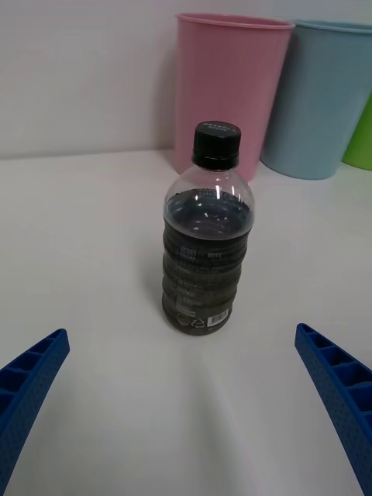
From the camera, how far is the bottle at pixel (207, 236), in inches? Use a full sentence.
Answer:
The range from the camera to the bottle at pixel (207, 236) is 8.3 in.
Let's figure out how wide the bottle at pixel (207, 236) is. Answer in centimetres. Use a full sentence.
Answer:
From the image, the width of the bottle at pixel (207, 236) is estimated at 6.4 cm.
